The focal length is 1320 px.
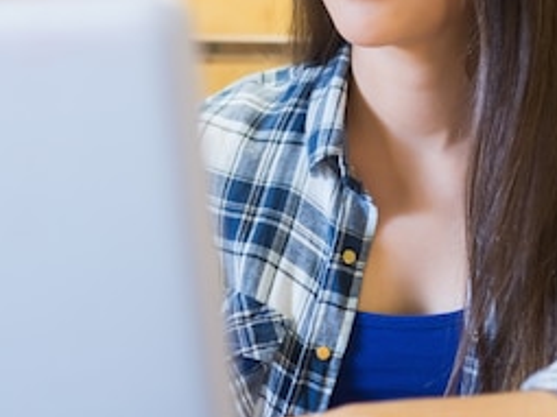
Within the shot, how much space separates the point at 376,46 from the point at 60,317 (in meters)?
0.69

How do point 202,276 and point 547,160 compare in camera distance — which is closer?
point 202,276

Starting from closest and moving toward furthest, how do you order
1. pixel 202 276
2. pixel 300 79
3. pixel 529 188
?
pixel 202 276, pixel 529 188, pixel 300 79

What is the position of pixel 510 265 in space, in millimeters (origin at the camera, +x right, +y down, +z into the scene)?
(160, 40, 910)

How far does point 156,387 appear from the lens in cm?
33

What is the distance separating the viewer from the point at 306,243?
1.00 meters

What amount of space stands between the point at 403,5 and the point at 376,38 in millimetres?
30

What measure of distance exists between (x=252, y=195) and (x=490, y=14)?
0.23 m

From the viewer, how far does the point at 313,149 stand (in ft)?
3.35

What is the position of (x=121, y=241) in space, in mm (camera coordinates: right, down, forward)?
(-38, 8, 328)

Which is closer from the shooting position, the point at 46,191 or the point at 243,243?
the point at 46,191

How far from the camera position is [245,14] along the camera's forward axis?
2.63 meters

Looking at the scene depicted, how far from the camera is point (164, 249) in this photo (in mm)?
324

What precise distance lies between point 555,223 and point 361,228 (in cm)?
15

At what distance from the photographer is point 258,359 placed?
98 centimetres

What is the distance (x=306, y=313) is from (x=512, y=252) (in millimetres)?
162

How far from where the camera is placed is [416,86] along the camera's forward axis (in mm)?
1036

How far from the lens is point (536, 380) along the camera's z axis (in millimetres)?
672

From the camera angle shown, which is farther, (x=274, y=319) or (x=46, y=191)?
(x=274, y=319)

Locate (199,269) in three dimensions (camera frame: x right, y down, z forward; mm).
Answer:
(-19, 15, 325)

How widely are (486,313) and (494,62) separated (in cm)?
18

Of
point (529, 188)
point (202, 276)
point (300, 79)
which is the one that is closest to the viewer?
point (202, 276)

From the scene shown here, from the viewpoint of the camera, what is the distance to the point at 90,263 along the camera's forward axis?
0.33m
